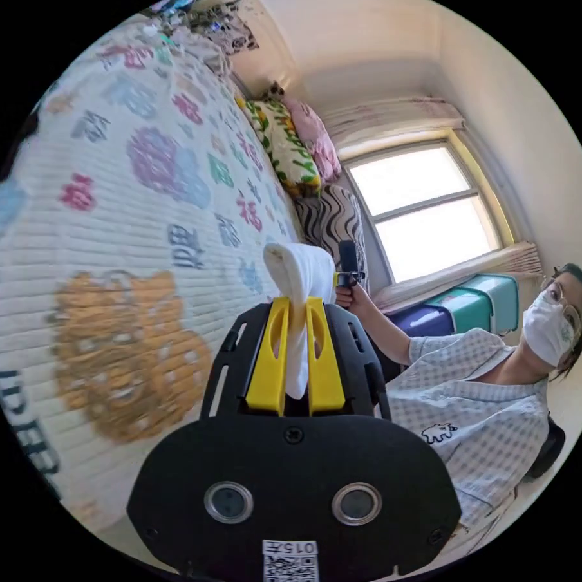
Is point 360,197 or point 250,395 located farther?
point 360,197

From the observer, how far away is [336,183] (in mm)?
1344

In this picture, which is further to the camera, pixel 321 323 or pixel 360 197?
pixel 360 197

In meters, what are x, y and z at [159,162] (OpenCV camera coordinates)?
(-0.190, -0.183, 0.178)

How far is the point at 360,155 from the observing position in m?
1.406

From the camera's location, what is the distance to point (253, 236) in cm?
40.8

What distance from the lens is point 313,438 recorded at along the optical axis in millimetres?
43

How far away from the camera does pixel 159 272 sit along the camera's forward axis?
6.68 inches

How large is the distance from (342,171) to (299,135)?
1.867 feet

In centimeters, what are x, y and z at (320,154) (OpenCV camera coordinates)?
(19.7, -94.7, 103.1)

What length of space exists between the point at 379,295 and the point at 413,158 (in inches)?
59.11

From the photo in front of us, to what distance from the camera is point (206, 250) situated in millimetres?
248

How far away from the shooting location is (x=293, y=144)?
92.4cm

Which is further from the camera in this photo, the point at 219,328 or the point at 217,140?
the point at 217,140

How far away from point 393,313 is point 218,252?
112.0cm

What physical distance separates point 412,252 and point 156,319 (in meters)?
1.716

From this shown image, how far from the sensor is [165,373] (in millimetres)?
138
